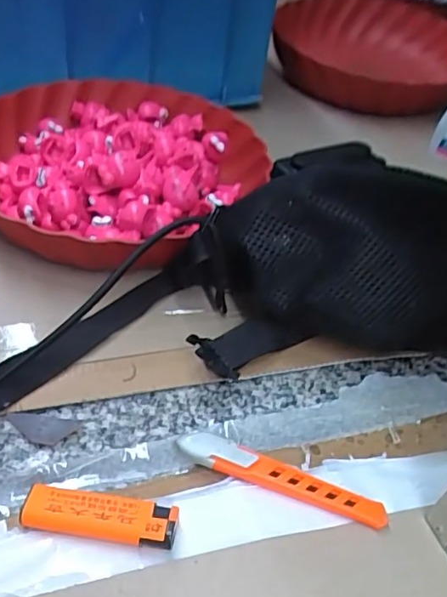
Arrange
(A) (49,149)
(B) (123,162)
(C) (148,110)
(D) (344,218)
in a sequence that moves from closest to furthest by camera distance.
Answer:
(D) (344,218)
(B) (123,162)
(A) (49,149)
(C) (148,110)

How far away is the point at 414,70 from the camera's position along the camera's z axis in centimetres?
83.9

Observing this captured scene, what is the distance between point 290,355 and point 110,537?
0.179 meters

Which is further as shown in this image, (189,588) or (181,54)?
(181,54)

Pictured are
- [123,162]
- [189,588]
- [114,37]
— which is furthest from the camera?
[114,37]

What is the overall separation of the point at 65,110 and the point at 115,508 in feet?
1.278

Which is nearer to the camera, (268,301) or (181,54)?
(268,301)

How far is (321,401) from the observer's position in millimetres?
383

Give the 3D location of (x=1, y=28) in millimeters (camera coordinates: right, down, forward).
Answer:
(-187, -223, 505)

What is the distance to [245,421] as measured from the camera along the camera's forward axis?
0.358m

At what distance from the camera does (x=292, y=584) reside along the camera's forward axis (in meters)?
0.281

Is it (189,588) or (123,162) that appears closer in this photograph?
(189,588)

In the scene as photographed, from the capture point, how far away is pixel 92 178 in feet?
1.403

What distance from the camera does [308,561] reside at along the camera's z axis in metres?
0.292

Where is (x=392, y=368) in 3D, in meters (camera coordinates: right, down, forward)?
(0.116, 0.050, 0.414)

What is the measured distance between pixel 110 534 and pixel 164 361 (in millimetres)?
131

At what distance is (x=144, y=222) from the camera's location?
404 mm

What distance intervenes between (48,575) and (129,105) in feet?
1.440

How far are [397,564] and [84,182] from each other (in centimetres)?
32.2

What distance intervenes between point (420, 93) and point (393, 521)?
504 mm

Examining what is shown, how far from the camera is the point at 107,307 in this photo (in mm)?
408

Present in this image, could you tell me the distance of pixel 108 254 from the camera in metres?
0.398

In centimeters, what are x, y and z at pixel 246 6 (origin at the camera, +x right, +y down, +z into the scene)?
(2.0, -28.6, 62.9)
